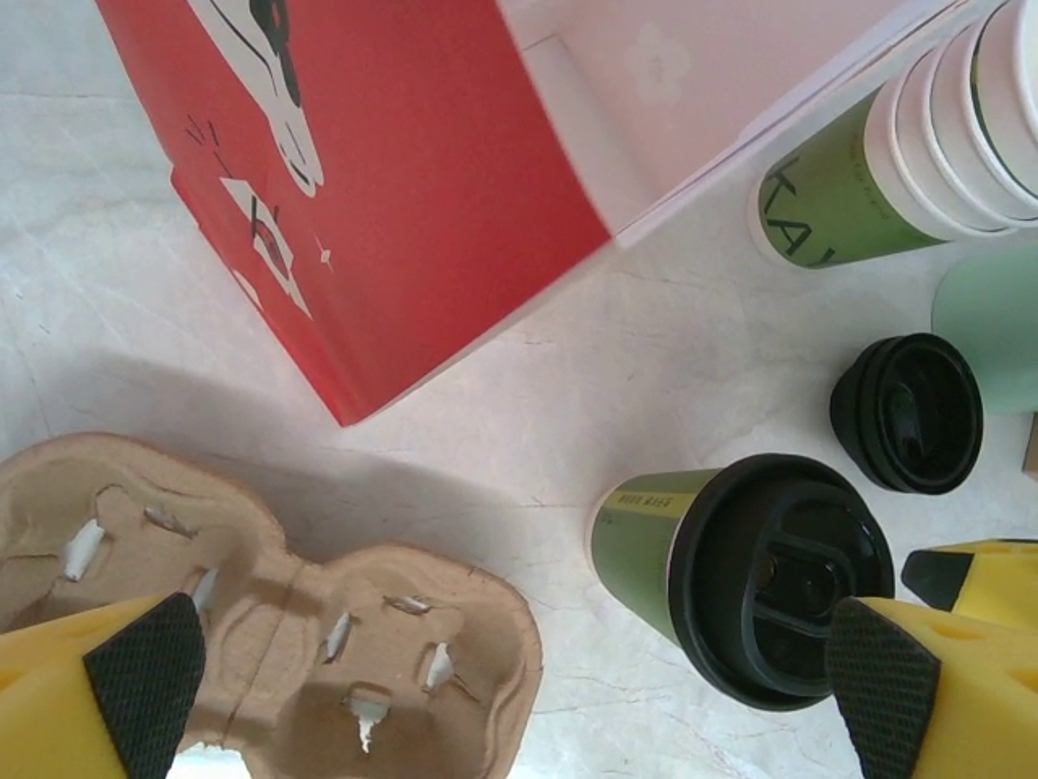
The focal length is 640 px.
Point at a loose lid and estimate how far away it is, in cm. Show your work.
Location: (909, 414)
Endpoints: (906, 336), (906, 492)
Apparent span = 492 - 336 = 156 px
Real span ≈ 8.5 cm
Distance = focal length · real span / apparent span = 640 · 8.5 / 156 = 34.9 cm
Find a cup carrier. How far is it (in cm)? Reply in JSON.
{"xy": [276, 617], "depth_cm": 22.9}
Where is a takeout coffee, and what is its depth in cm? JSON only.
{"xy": [740, 576], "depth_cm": 20.1}
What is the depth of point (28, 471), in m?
0.212
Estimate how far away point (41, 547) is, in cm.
23.2
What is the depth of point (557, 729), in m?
0.308
